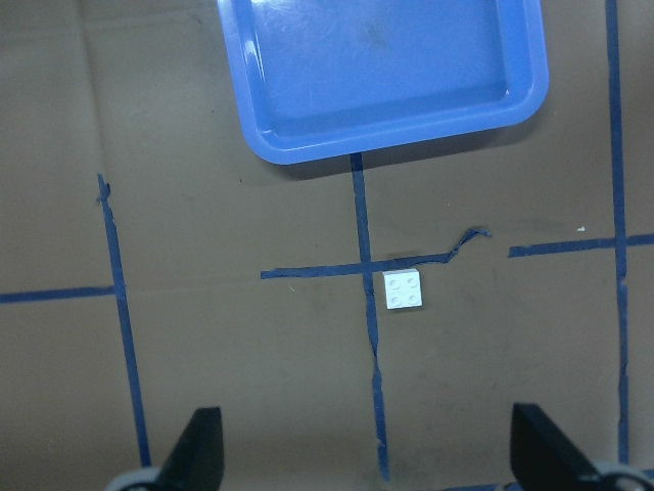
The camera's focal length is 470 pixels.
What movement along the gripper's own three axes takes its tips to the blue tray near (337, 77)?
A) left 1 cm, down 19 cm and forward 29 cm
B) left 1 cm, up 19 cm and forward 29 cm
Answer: B
